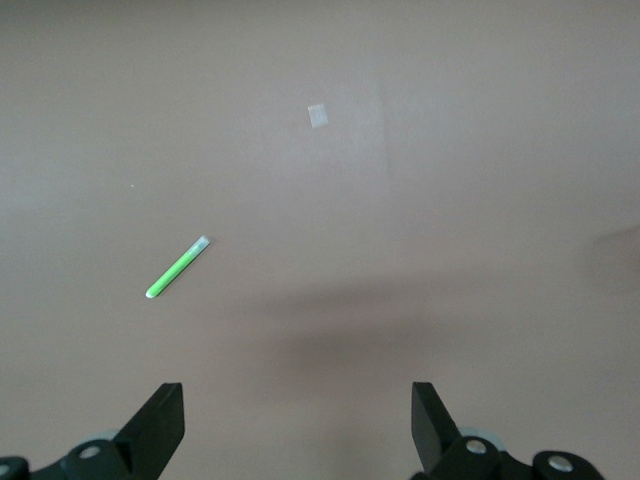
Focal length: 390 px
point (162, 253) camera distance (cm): 60.4
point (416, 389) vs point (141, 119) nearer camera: point (416, 389)
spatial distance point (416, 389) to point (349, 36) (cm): 52.9
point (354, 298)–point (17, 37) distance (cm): 64.0
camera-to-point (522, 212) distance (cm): 55.1
